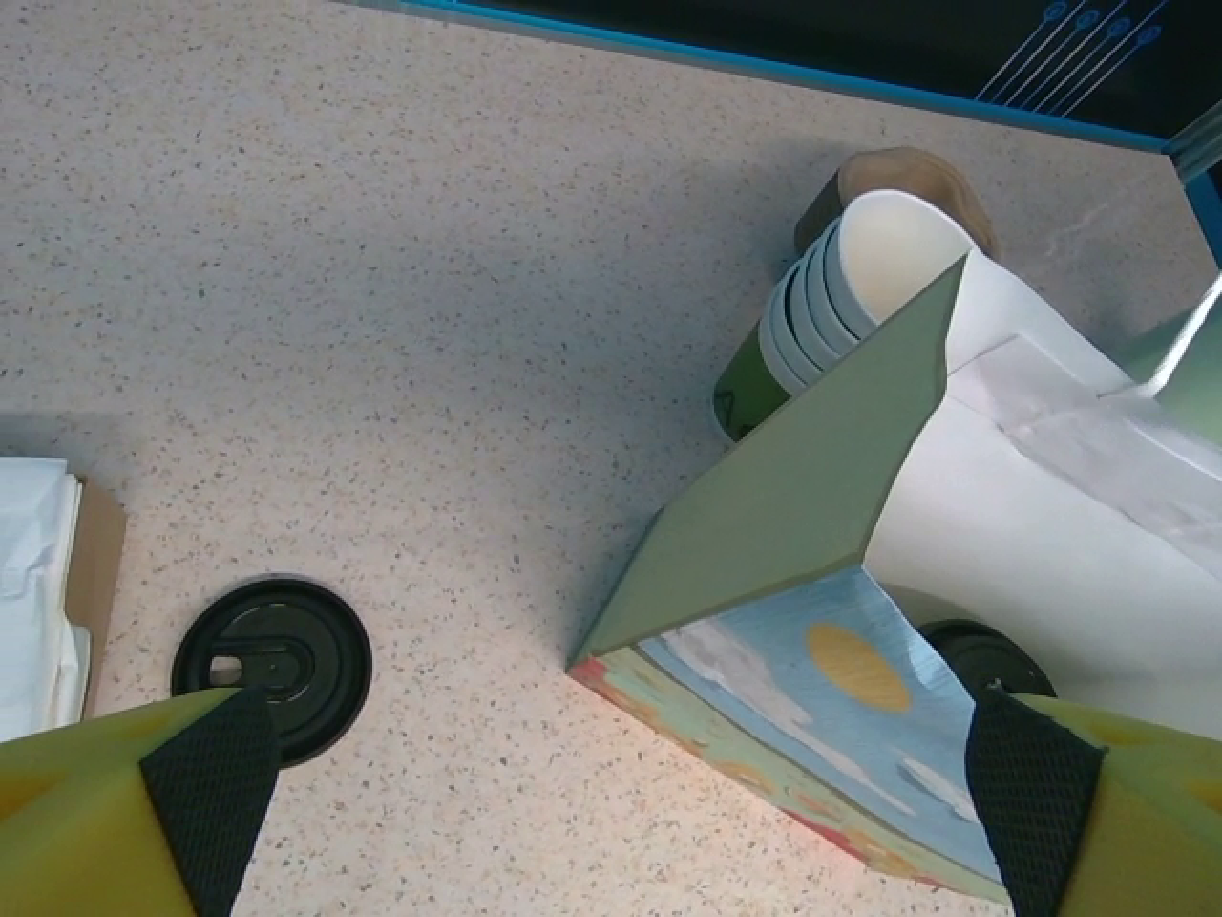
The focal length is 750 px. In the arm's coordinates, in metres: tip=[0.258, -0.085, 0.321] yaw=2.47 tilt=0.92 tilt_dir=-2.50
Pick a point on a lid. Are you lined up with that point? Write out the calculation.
Lid: at (287, 639)
Going straight down, the gripper lands at: (422, 761)
Gap right in the picture ~ -0.071 m
Gap up in the picture ~ 0.054 m
Picture right, in the arm's axes = (cos(yaw), sin(yaw)) = (cos(2.47), sin(2.47)) = (-0.783, 0.622)
Picture up, in the arm's axes = (-sin(yaw), cos(yaw)) = (-0.622, -0.783)
Move = gap right * picture right + gap up * picture up = -0.071 * (-0.783, 0.622) + 0.054 * (-0.622, -0.783) = (0.022, -0.086) m
New position = tip + move = (0.258, -0.085) + (0.022, -0.086) = (0.280, -0.171) m
Length of the move = sqrt(0.022**2 + (-0.086)**2) = 0.089 m
Lined up (within 0.02 m)? 0.089 >= 0.02, so no
